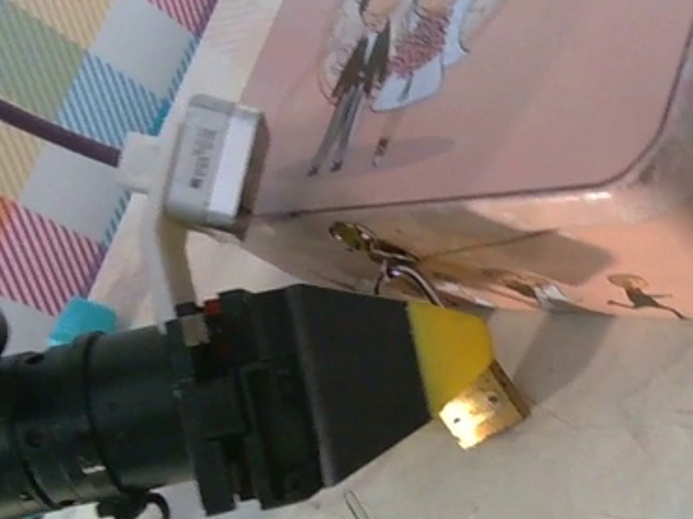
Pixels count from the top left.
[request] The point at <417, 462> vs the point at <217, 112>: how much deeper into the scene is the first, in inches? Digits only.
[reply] 2.0
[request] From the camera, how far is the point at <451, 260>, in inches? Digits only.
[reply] 9.9
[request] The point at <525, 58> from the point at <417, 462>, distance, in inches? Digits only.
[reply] 6.4
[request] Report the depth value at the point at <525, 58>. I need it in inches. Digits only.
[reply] 8.3
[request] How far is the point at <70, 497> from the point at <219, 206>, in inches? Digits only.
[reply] 4.2
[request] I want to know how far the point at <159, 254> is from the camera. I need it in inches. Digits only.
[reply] 9.2
